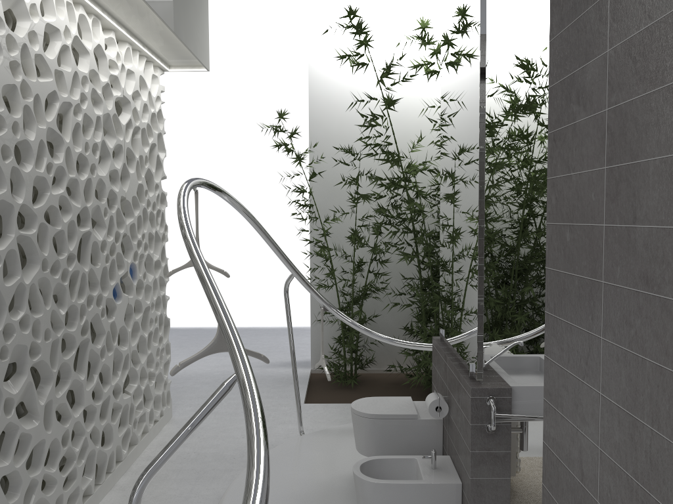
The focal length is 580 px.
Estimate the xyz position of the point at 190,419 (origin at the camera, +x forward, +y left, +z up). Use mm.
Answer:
(1949, 487, -562)

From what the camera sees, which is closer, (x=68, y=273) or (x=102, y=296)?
(x=68, y=273)

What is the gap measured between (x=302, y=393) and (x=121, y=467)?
2.24 metres

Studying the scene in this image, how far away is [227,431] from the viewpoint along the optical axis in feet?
16.3

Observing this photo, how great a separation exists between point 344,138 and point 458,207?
374 centimetres

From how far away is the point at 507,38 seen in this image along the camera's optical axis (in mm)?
6722

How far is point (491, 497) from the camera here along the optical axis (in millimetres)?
2827

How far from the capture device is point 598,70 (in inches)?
54.6

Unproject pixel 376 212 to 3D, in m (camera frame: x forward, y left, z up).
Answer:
(6.07, -0.42, 0.41)

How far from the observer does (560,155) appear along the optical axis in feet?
5.34

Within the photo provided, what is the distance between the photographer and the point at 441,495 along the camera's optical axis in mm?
3002

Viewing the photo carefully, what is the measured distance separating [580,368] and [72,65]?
319 cm

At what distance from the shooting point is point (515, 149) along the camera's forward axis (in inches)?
221

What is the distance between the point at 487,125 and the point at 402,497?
3715 millimetres

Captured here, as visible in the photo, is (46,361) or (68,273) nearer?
(46,361)

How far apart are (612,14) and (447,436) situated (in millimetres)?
2674

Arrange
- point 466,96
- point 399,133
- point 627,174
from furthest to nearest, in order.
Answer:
point 399,133
point 466,96
point 627,174

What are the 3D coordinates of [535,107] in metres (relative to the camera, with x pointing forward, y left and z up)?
(5.34, -1.83, 1.32)

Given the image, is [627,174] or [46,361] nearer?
[627,174]

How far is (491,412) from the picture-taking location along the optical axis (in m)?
2.74

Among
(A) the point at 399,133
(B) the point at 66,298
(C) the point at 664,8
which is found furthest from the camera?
(A) the point at 399,133

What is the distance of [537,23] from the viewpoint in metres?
6.71

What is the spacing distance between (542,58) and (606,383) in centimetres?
620
